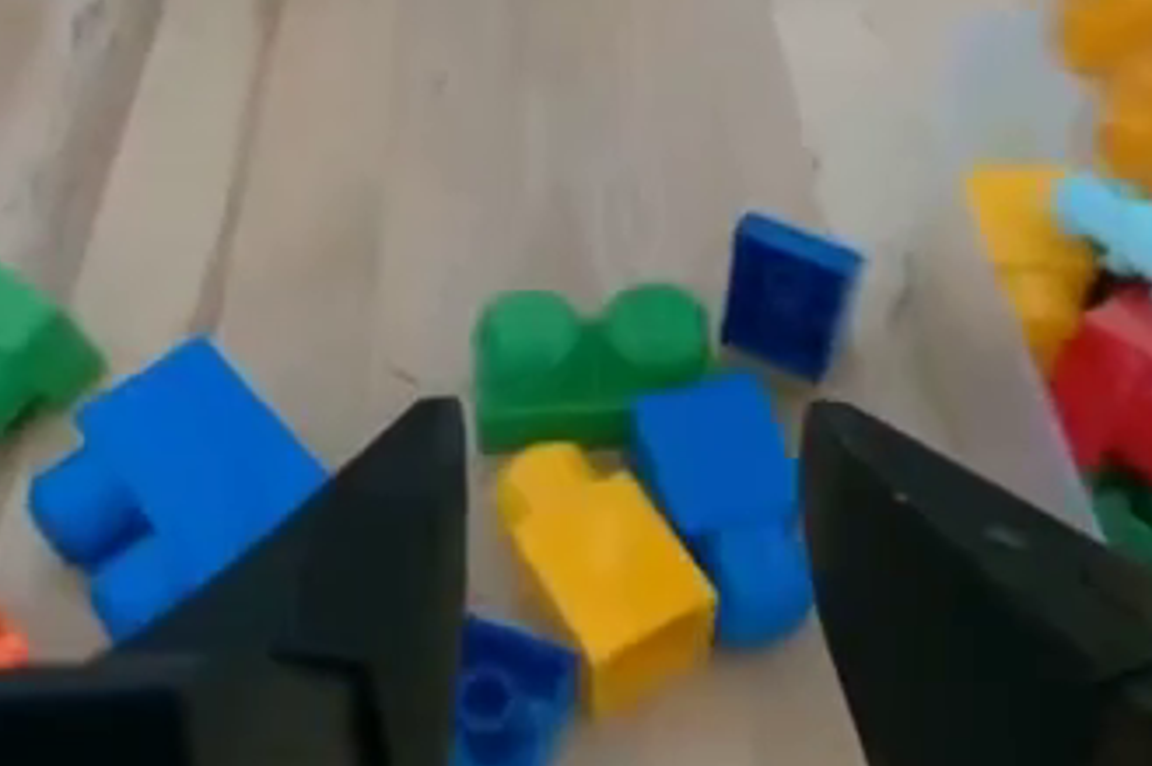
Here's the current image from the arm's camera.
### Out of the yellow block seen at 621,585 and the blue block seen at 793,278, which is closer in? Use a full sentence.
From the camera's viewpoint, the closer of the yellow block seen at 621,585 and the blue block seen at 793,278 is the yellow block.

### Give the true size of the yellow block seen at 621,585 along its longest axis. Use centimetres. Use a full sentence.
Measured along its longest side, the yellow block seen at 621,585 is about 5.7 cm.

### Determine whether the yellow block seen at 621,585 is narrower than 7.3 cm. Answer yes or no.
Yes

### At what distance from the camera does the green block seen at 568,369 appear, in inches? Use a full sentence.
Relative to the camera, the green block seen at 568,369 sits at a depth of 11.3 in.

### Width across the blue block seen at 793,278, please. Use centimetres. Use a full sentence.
The blue block seen at 793,278 measures 3.0 cm across.

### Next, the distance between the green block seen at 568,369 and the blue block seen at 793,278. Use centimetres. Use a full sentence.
Between the green block seen at 568,369 and the blue block seen at 793,278, the distance is 6.4 cm.

